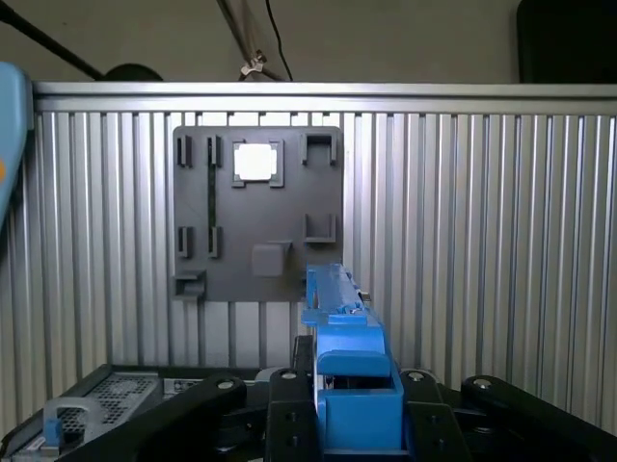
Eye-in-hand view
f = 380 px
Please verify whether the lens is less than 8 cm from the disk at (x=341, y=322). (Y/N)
N.
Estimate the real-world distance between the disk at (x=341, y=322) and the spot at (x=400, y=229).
Roughly 37.4 cm.
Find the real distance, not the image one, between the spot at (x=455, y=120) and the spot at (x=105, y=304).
Roughly 50.5 cm.
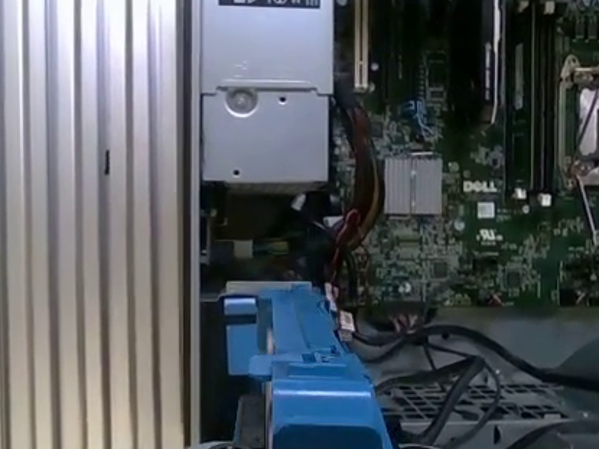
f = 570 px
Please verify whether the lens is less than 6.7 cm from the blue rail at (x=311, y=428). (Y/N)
N.
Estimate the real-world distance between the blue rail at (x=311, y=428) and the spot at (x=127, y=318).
Roughly 38.5 cm.
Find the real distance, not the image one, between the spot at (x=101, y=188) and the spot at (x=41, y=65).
Roughly 11.0 cm.
